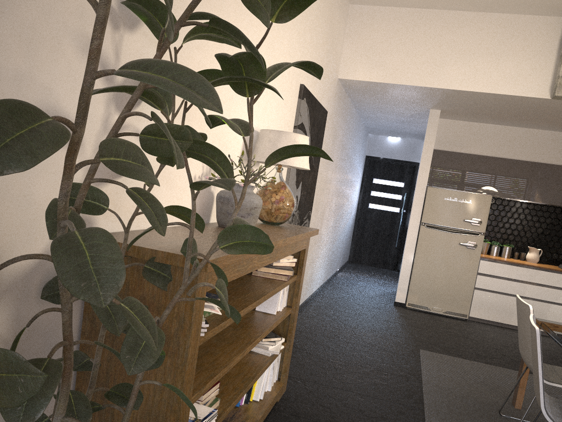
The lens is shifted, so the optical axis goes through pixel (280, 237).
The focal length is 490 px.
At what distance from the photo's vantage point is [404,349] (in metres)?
4.84

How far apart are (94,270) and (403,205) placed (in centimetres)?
981

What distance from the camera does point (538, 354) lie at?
2.44 meters

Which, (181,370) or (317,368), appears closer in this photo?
(181,370)

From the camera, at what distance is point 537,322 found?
3.61m

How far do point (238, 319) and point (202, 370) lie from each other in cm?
78

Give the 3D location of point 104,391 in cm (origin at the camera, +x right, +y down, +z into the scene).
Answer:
(-61, 53, 168)

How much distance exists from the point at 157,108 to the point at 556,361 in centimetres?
548

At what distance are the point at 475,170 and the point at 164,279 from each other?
6.06 meters

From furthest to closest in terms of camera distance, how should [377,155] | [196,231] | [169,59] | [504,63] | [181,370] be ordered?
[377,155]
[504,63]
[196,231]
[169,59]
[181,370]

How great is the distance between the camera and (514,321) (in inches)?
255

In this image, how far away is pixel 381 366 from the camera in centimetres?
426

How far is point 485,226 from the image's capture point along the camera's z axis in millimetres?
6391

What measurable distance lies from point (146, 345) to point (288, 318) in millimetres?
2322

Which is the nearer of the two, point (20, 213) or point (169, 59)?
point (20, 213)

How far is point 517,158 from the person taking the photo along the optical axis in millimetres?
6876

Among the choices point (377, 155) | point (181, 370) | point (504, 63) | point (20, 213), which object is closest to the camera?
point (20, 213)

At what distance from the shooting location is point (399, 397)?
3.64m

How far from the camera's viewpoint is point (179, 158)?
92 centimetres

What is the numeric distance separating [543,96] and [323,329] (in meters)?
3.34

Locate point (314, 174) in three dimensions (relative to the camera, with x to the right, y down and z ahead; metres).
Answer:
(0.35, -0.66, 5.06)

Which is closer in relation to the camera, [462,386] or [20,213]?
[20,213]

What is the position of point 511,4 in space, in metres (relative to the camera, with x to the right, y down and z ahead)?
(2.31, -2.33, 4.87)
